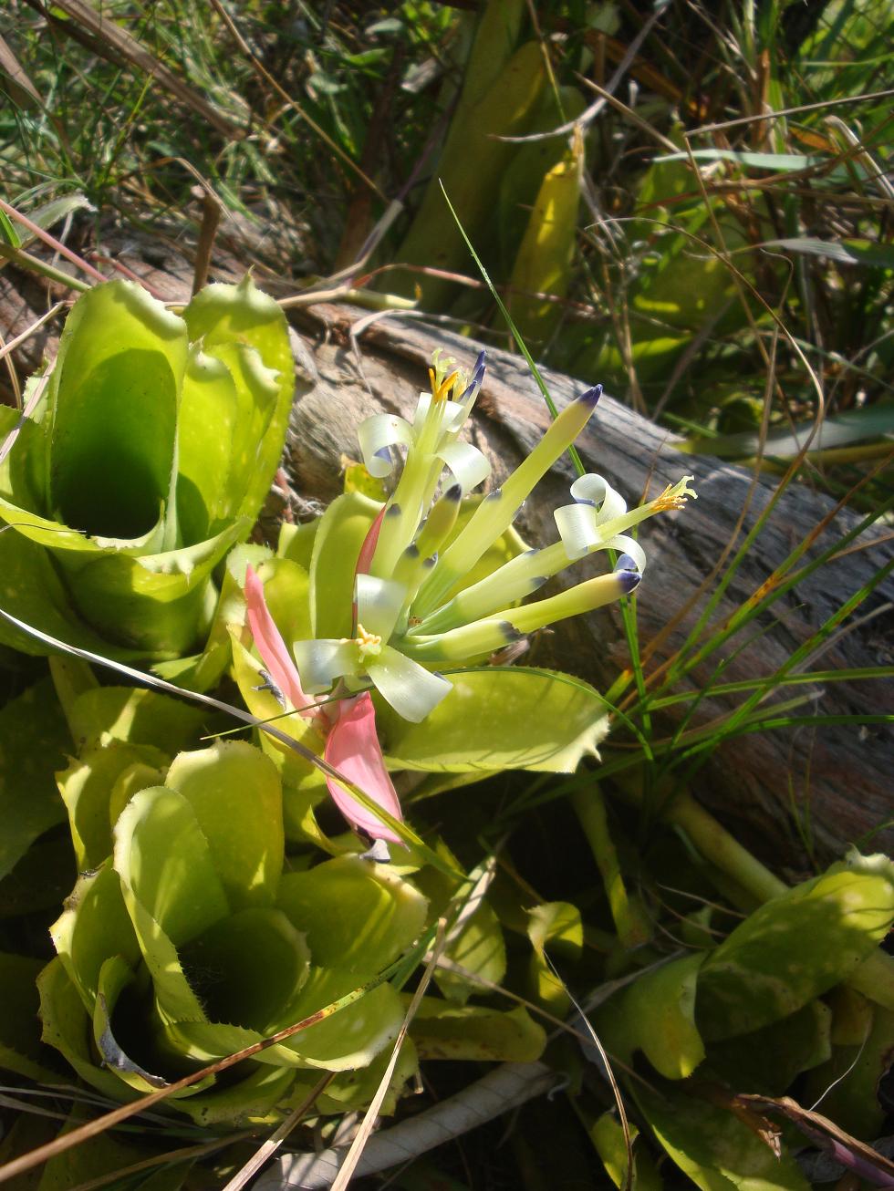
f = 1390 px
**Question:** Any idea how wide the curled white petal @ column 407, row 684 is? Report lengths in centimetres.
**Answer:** 1.3cm.

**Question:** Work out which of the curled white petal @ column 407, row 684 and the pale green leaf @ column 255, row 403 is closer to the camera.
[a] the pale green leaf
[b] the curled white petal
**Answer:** [b]

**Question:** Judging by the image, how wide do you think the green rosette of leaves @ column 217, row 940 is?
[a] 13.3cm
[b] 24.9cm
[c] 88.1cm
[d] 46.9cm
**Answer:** [a]

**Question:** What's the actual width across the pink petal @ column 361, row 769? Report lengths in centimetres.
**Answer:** 1.7cm.

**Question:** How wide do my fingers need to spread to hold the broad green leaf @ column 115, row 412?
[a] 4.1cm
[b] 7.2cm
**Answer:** [a]

